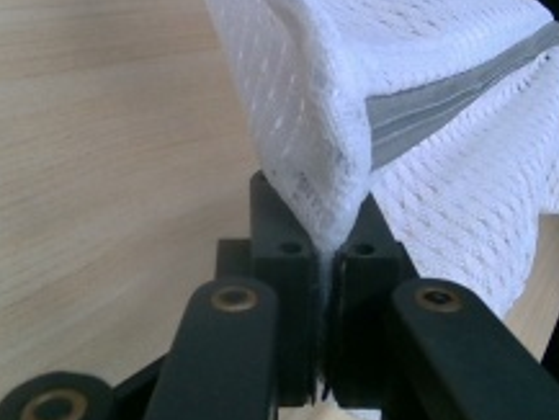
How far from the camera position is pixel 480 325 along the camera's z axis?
6.8 cm

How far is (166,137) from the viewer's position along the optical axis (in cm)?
15.0

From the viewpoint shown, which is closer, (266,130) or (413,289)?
(413,289)

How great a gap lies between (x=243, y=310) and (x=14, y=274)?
0.065 metres

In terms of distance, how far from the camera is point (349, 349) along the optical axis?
82 millimetres

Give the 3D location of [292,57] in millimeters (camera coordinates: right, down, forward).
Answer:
(2, -28, 100)

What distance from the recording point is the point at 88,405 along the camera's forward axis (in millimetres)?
56

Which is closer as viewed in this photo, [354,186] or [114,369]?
[354,186]

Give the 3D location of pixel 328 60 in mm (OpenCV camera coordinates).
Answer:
(8, -26, 95)

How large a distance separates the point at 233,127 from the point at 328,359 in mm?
99

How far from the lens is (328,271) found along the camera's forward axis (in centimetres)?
8.7

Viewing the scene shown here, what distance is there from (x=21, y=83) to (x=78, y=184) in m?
0.026

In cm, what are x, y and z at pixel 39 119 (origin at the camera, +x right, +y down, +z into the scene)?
(-5.4, -2.0, 12.3)

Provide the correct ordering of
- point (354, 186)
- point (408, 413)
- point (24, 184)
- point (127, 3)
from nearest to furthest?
1. point (408, 413)
2. point (354, 186)
3. point (24, 184)
4. point (127, 3)

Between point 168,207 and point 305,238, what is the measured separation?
68mm

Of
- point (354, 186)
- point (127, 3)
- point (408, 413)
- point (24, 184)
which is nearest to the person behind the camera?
point (408, 413)

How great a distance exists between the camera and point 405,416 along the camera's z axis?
73 millimetres

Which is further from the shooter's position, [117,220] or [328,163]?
[117,220]

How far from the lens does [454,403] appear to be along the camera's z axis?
57 mm

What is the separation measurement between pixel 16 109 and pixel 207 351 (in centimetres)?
8.4

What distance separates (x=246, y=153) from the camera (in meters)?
0.173

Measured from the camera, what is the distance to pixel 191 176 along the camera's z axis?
0.506ft

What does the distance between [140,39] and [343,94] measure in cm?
7.8
